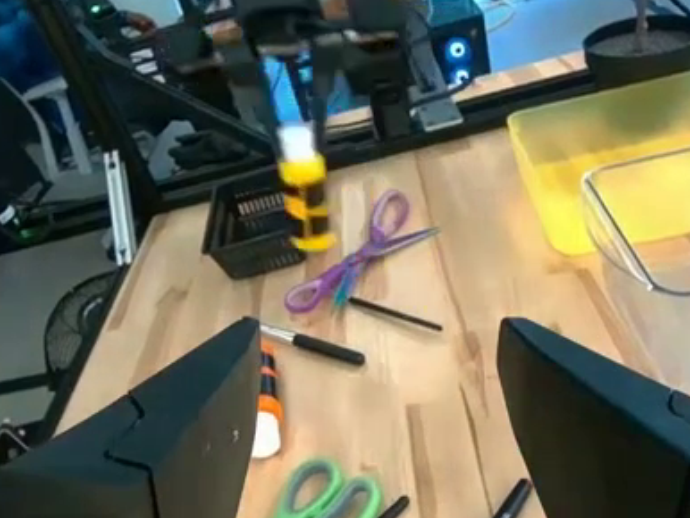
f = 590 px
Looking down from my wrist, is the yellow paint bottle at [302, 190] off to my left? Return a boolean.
true
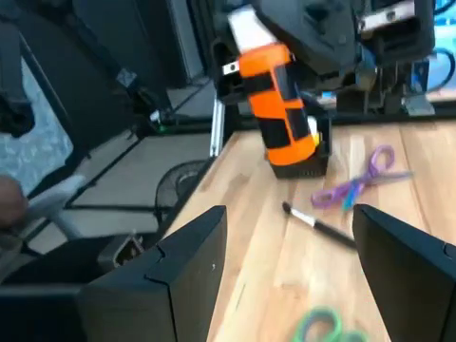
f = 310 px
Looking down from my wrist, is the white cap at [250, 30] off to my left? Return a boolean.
true
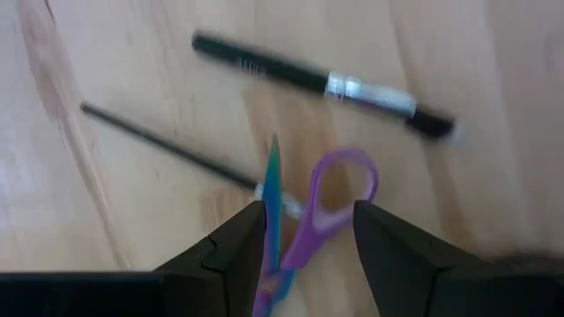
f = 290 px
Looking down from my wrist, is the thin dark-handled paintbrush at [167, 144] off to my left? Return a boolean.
true
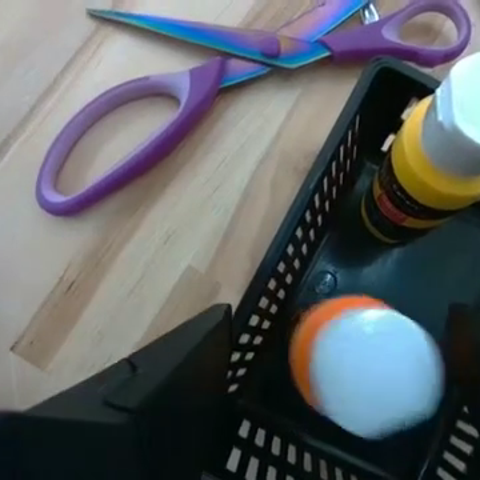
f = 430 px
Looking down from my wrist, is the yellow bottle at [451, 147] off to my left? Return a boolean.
false
